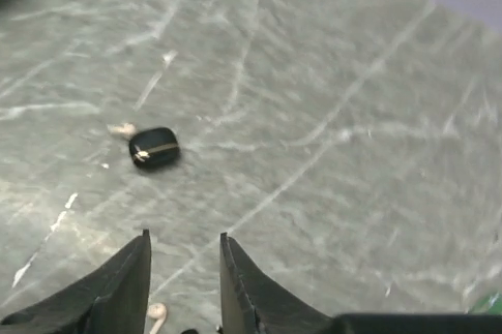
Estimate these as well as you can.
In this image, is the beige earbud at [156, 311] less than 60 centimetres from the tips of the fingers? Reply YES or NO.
YES
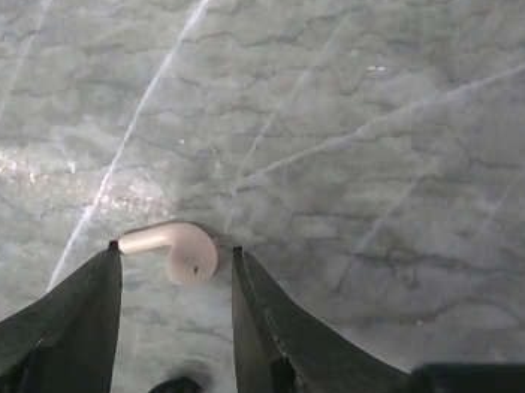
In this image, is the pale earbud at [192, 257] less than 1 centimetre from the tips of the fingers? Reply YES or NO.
NO
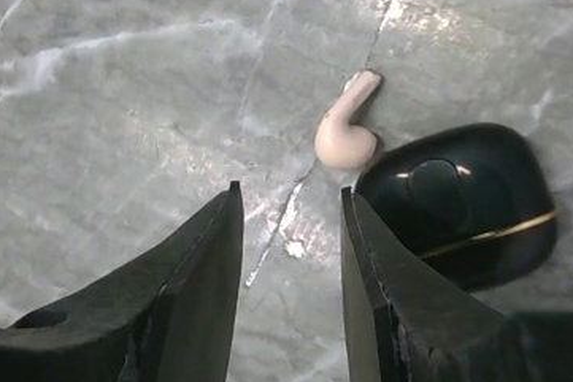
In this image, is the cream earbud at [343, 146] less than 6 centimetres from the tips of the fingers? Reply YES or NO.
YES
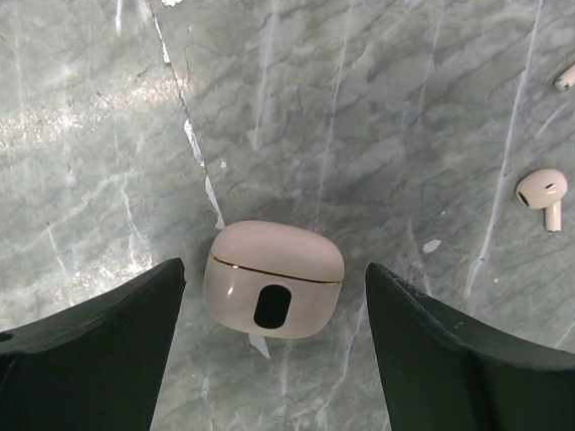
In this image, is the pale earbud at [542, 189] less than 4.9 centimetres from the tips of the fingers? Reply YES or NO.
NO
